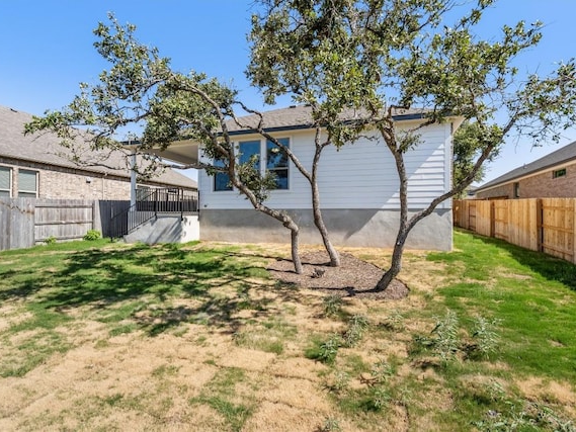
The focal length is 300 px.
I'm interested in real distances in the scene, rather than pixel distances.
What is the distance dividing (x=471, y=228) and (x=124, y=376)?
1798cm

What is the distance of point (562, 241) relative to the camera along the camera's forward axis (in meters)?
7.99

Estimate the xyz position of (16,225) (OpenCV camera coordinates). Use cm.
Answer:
(-978, 33, 1113)

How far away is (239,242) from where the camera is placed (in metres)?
11.4

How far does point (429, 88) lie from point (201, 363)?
4823 millimetres

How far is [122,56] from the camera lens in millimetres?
5581

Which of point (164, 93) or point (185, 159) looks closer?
point (164, 93)

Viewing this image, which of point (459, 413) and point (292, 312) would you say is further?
point (292, 312)

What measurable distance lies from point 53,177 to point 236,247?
10.5 meters

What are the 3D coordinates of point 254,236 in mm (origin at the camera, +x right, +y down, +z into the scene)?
(-1242, 761, 11327)

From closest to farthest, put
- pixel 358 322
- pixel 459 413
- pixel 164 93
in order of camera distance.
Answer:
pixel 459 413
pixel 358 322
pixel 164 93

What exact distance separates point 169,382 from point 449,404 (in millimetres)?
2665

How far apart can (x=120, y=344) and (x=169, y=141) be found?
4.75 metres

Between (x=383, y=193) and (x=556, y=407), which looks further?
(x=383, y=193)

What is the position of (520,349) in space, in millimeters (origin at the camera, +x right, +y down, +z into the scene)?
(2737, 1572, 3492)

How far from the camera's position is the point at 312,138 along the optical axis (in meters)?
10.6

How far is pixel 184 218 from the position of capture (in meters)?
11.6

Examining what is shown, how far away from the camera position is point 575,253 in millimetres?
7350

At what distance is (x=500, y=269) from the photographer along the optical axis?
7.05 metres

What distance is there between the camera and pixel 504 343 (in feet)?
12.0

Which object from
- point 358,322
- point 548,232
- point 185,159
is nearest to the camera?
point 358,322

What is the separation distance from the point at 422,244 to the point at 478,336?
6.07 meters

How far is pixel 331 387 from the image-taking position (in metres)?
2.93
